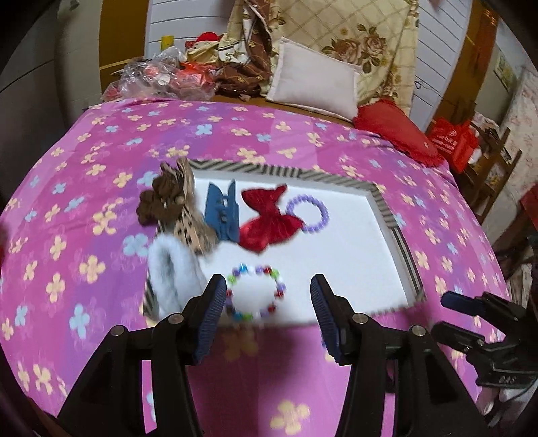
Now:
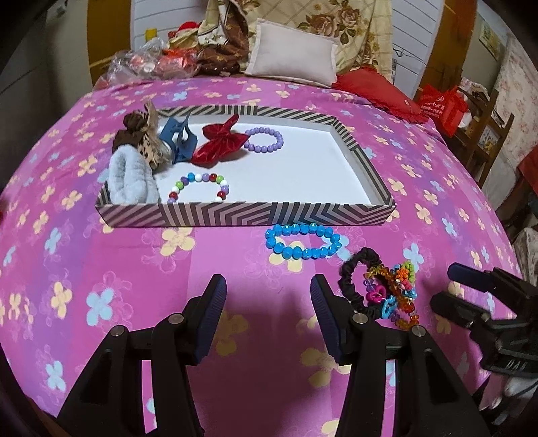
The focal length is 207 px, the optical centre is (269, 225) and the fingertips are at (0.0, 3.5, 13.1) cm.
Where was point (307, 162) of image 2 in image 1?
[351, 244]
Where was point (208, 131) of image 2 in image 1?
[252, 200]
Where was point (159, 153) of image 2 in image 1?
[205, 239]
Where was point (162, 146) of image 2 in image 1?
[207, 229]
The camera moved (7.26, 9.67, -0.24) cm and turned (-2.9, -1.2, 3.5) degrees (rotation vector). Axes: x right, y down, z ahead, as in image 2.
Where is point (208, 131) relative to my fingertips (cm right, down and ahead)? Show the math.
Match in image 1: (252, 200)
Lens distortion: too large to triangulate
Estimated depth: about 28.5 cm
Right of the camera: about -9.4 cm
Down from the camera: about -14.5 cm
From the fingertips = (right, down, depth) - fingertips = (-9.4, -14.5, 28.5) - (0.0, 3.5, 13.1) = (-9.4, -18.0, 15.4) cm
If I closed now, would that point be between the fingertips? no
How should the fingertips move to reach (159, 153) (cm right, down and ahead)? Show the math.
Match in image 1: (205, 239)
Lens distortion: too large to triangulate
Estimated depth: about 21.8 cm
Right of the camera: about -13.5 cm
Down from the camera: about -8.9 cm
From the fingertips = (right, down, depth) - fingertips = (-13.5, -8.9, 21.8) - (0.0, 3.5, 13.1) = (-13.5, -12.4, 8.7) cm
If I closed now, would that point be between the fingertips? no
